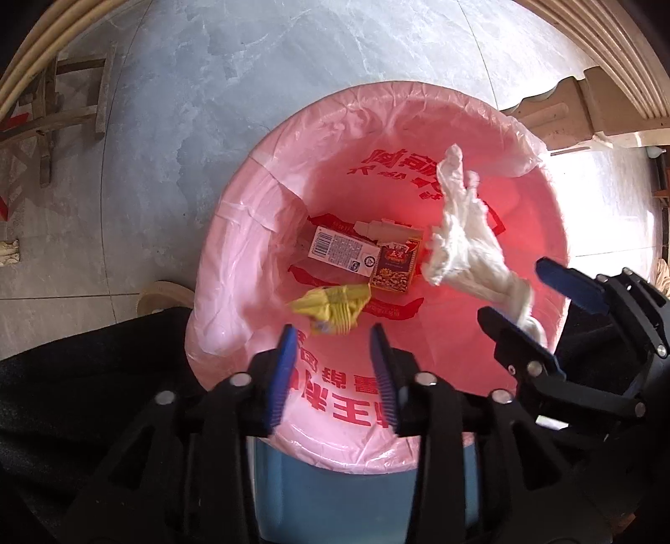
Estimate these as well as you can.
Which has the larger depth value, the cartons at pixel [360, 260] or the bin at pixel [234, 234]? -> Looks like the cartons.
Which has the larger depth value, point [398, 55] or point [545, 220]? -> Looks like point [398, 55].
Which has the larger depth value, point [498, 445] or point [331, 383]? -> Looks like point [331, 383].
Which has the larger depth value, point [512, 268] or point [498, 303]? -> Looks like point [512, 268].
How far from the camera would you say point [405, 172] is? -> I'd estimate 8.9 inches.
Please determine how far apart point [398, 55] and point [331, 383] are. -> About 21.0 inches.
